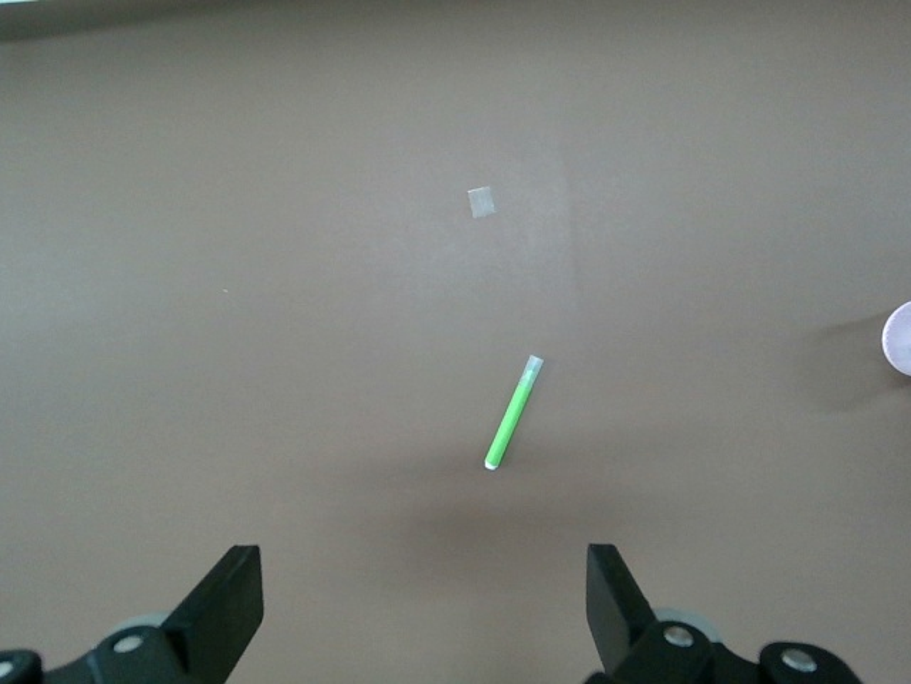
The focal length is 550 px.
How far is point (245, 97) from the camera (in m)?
0.598
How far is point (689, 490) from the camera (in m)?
0.591
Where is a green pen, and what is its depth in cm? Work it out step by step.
Position in the image: (513, 411)
Edge pixels: (488, 470), (537, 357)
Size in pixels = √((537 - 488)² + (470 - 357)²) = 123 px
Real size ≈ 13.3 cm
Depth = focal length × real size / size in pixels = 550 × 13.3 / 123 = 59.5 cm
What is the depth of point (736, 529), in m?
0.590
